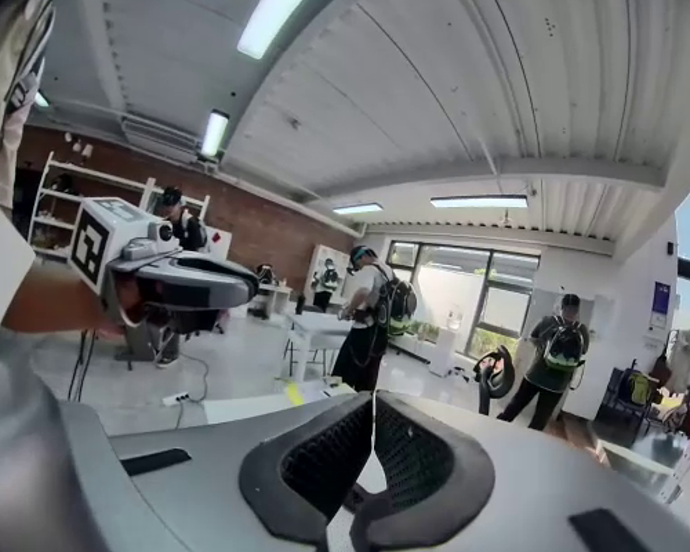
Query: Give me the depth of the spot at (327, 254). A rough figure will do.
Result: 5.3 m
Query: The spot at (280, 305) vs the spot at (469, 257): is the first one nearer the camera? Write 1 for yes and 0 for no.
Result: 0
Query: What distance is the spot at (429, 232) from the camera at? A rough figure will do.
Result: 4.3 m
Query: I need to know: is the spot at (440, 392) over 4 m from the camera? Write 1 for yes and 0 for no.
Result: 0
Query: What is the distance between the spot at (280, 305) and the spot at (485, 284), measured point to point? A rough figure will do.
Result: 4.4 m
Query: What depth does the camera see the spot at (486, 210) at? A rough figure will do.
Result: 2.8 m
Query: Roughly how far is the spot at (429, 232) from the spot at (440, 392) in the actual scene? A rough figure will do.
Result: 3.2 m
